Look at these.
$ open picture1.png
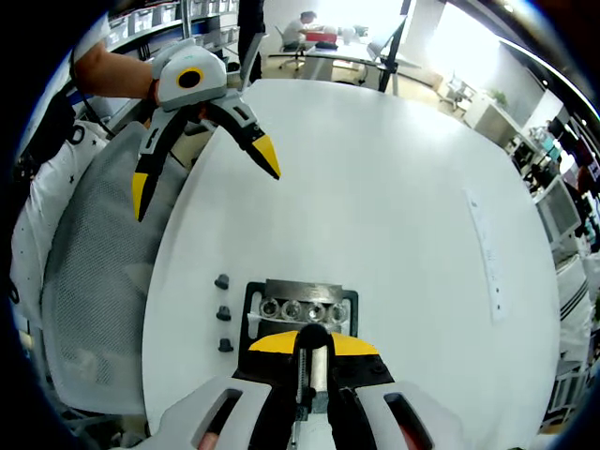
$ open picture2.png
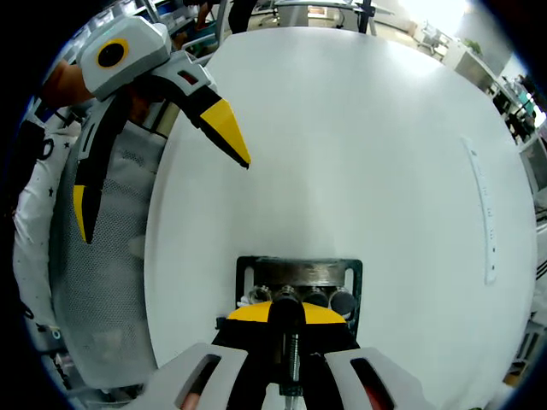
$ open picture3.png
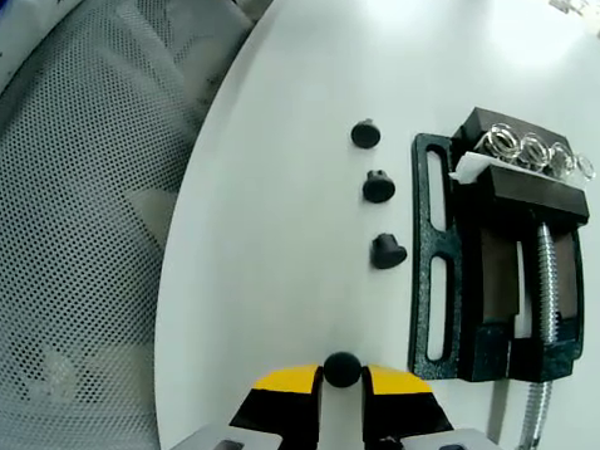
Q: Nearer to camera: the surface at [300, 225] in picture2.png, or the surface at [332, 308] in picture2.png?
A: surface at [332, 308] in picture2.png
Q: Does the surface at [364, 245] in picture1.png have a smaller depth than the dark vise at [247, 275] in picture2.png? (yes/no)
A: No.
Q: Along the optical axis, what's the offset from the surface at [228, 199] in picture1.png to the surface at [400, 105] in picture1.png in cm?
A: 21.7
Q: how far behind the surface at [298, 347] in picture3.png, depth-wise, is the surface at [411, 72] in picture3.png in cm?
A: 5.6
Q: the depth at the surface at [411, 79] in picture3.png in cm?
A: 18.7
